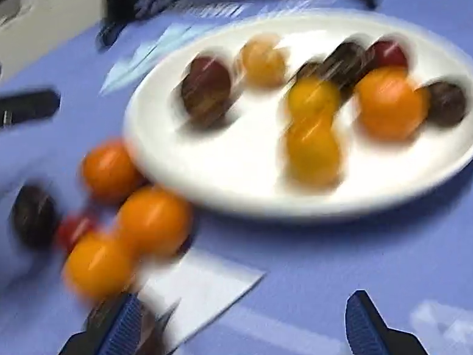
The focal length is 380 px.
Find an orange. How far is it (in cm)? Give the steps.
Position in the image: (152, 219)
Endpoints: (117, 219), (191, 224)
Apparent size = √((191 − 117)² + (224 − 219)²) = 74 px
Real size ≈ 3.9 cm
Depth = focal length × real size / apparent size = 380 × 3.9 / 74 = 20.0 cm
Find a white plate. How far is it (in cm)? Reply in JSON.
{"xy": [230, 169], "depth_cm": 23.2}
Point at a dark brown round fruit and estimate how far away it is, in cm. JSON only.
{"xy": [447, 98], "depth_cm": 21.2}
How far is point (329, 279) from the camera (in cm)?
17.4
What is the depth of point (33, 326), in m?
0.178
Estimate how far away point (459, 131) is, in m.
0.212
